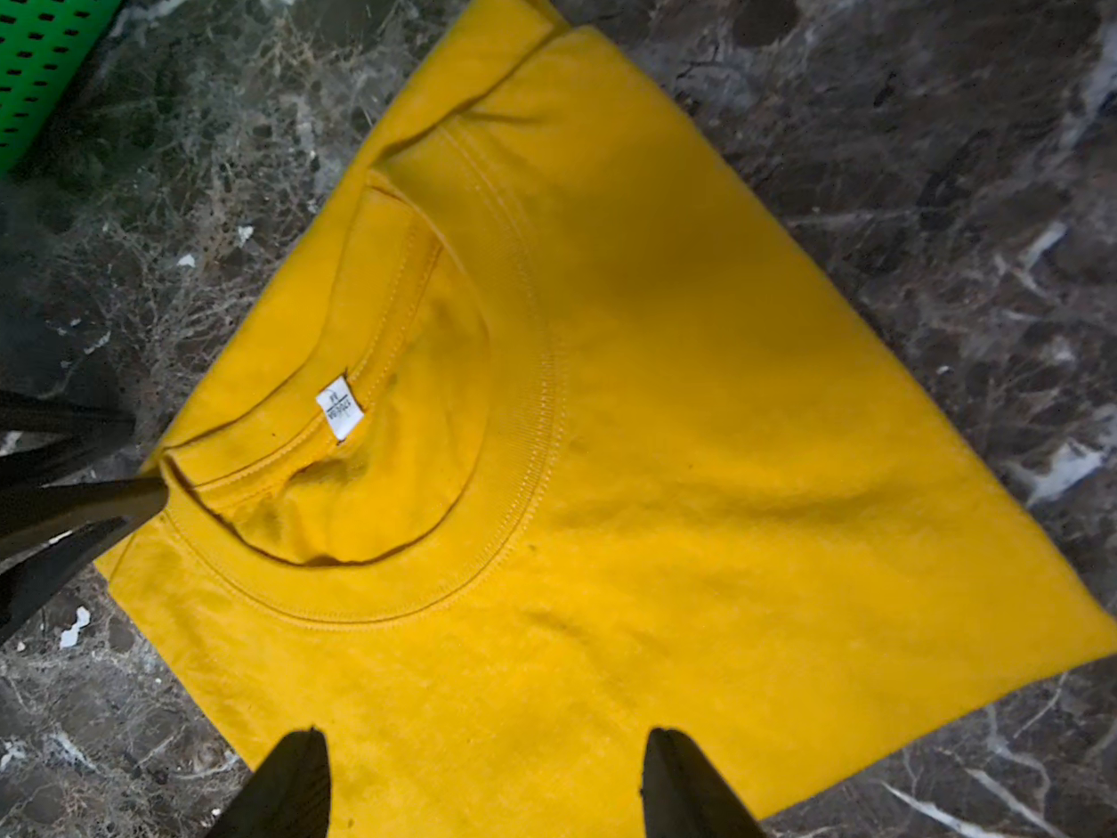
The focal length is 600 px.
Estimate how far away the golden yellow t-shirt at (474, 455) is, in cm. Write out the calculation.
Actual size ≈ 22.2 cm
Edge pixels: (298, 246), (774, 810)
Size in pixels = √((774 − 298)² + (810 − 246)²) = 738 px
Depth = focal length × actual size ÷ size in pixels = 600 × 22.2 ÷ 738 = 18.0 cm
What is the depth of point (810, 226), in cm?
16.1
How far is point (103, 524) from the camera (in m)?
0.212
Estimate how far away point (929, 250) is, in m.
0.153
